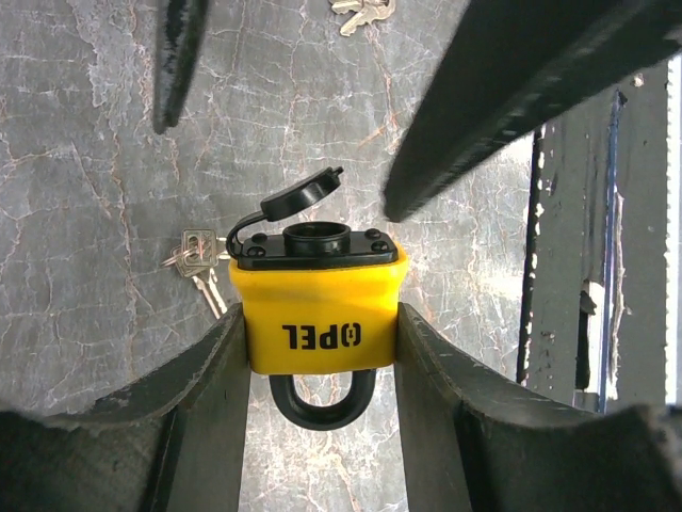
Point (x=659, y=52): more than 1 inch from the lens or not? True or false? true
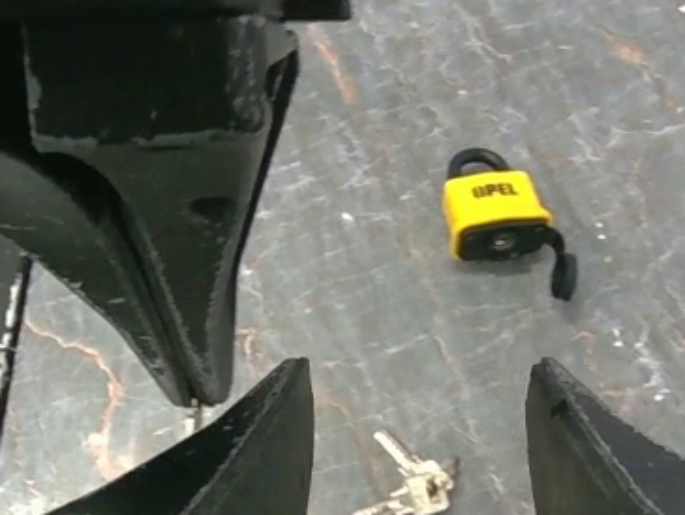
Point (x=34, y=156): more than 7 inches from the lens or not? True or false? false
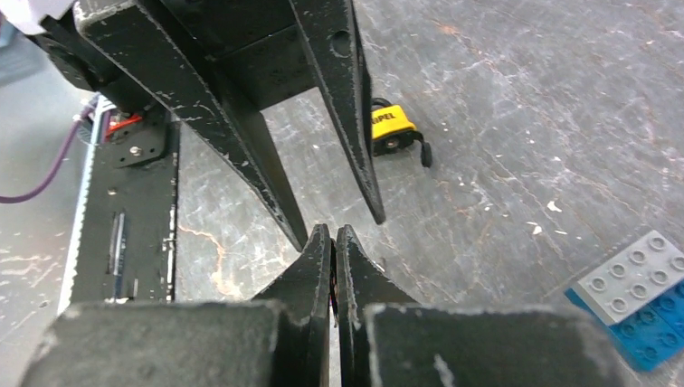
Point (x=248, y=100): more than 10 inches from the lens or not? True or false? false
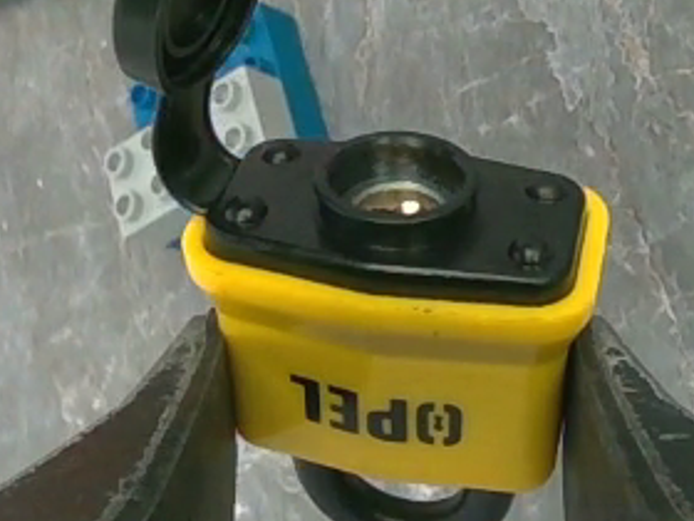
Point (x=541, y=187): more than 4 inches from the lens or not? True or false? true
